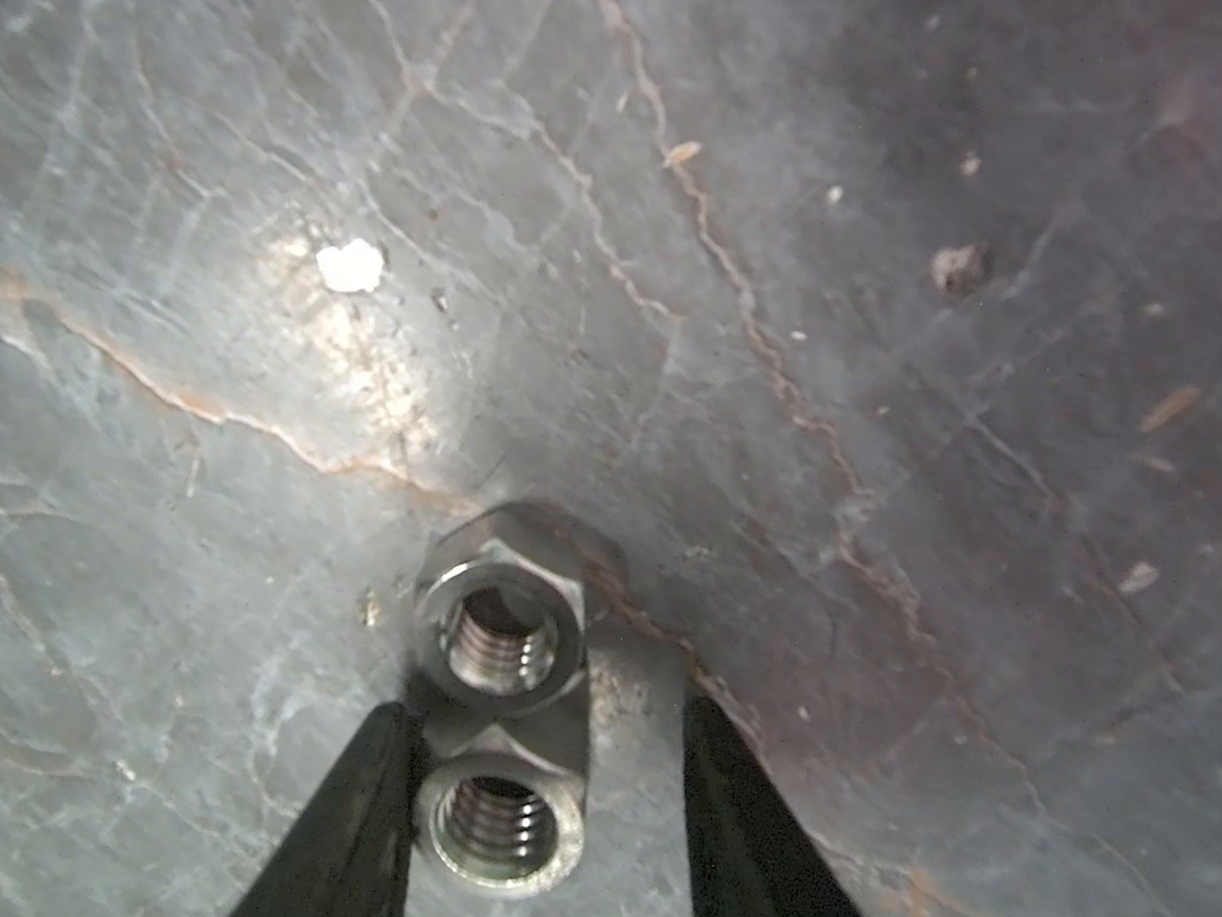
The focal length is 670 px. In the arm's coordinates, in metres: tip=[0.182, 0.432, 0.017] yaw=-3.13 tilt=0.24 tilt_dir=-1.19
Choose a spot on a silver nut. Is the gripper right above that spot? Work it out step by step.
Silver nut: at (501, 580)
Spot straight below the gripper: (543, 725)
Gap right in the image: about -0.004 m
Gap up in the image: about 0.029 m
Image right, in the arm's axes = (cos(yaw), sin(yaw)) = (cos(-3.13), sin(-3.13)) = (-1.000, -0.012)
Image up, in the arm's axes = (-sin(yaw), cos(yaw)) = (0.012, -1.000)
Move = gap right * image right + gap up * image up = -0.004 * (-1.000, -0.012) + 0.029 * (0.012, -1.000) = (0.004, -0.029) m
New position = tip + move = (0.182, 0.432) + (0.004, -0.029) = (0.186, 0.403) m
Length of the move = sqrt(0.004^2 + (-0.029)^2) = 0.029 m
Lined up (within 0.02 m)? 0.029 >= 0.02, so no
